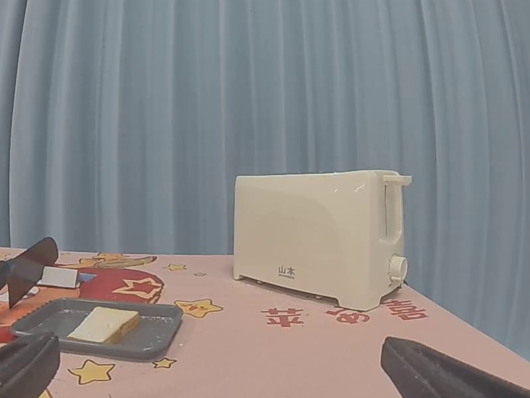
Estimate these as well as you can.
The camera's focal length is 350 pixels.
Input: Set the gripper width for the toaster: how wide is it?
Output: 14.7 centimetres, roughly.
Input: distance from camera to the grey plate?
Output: Its depth is about 29.3 centimetres.
